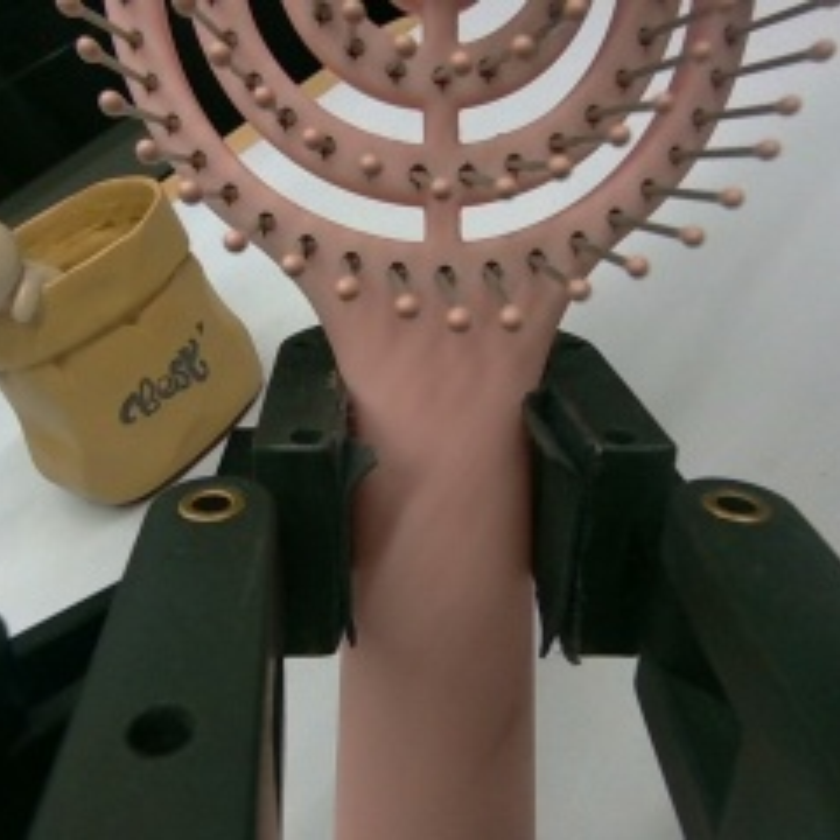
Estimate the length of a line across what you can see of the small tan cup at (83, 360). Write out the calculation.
Actual size ≈ 7.0 cm
Opposite edges: (11, 404), (209, 284)
Apparent size = √((209 - 11)² + (404 - 284)²) = 232 px
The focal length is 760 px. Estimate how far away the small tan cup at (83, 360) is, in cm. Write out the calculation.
Depth = focal length · actual size / apparent size = 760 · 7.0 / 232 = 22.9 cm
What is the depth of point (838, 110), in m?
0.280
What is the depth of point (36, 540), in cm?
25.8
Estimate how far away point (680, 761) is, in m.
0.076
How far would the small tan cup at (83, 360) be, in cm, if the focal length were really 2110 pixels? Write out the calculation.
Depth = focal length · actual size / apparent size = 2110 · 7.0 / 232 = 63.7 cm
